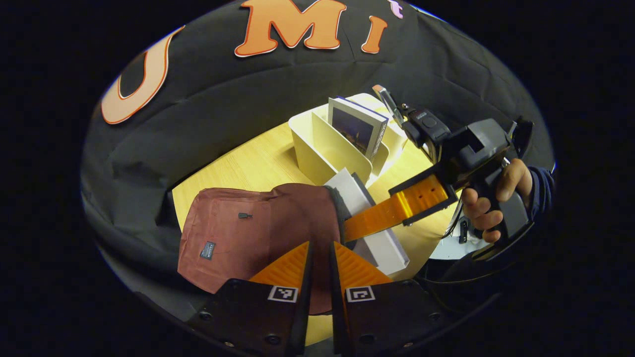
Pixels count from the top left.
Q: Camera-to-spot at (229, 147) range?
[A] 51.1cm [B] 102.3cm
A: [A]
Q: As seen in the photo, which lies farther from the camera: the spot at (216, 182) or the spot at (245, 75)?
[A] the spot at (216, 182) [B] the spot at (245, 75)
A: [A]
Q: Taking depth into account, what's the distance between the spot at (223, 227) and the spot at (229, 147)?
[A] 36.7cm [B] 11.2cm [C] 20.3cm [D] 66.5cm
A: [A]
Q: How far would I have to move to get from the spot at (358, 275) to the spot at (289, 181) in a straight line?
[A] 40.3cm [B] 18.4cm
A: [A]
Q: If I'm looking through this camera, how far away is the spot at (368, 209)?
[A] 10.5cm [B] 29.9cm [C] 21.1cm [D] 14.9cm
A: [D]
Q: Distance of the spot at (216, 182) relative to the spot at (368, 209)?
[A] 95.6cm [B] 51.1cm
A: [B]
